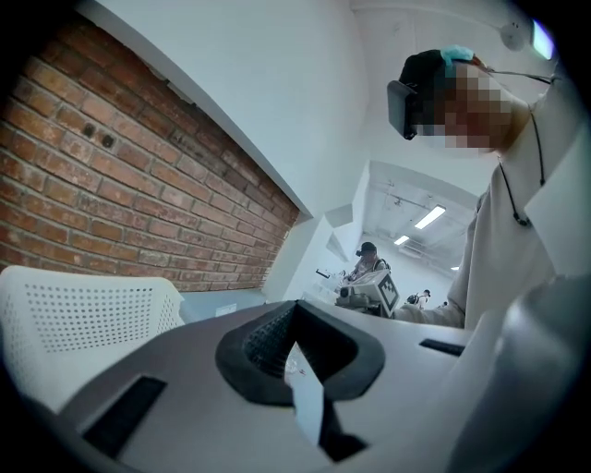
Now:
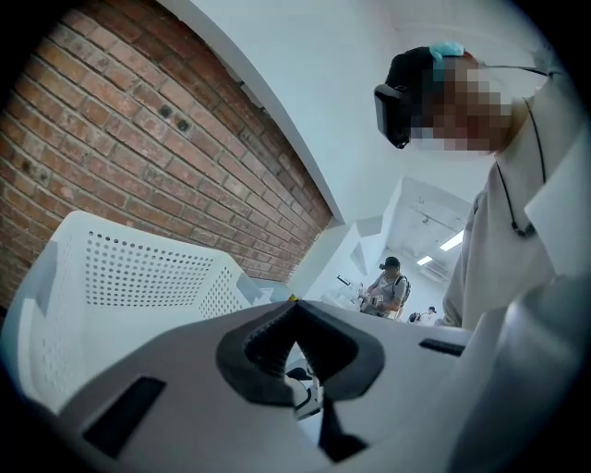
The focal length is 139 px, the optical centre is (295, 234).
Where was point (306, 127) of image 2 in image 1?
[244, 116]
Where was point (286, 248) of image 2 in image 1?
[252, 252]
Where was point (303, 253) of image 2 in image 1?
[273, 254]
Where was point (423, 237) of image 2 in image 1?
[397, 218]
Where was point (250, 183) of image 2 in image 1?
[192, 190]
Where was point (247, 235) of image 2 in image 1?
[202, 247]
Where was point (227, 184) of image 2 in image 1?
[165, 196]
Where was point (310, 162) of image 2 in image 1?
[258, 155]
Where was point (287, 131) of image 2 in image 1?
[225, 125]
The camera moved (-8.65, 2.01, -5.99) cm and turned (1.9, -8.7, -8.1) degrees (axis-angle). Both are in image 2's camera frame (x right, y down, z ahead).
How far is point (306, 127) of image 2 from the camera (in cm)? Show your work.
Same point in image 1: (244, 116)
Lens distortion: too large to triangulate
Estimated depth ≈ 41.8 cm
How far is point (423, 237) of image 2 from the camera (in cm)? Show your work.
Same point in image 1: (397, 218)
Lens distortion: too large to triangulate
Estimated depth ≈ 288.3 cm
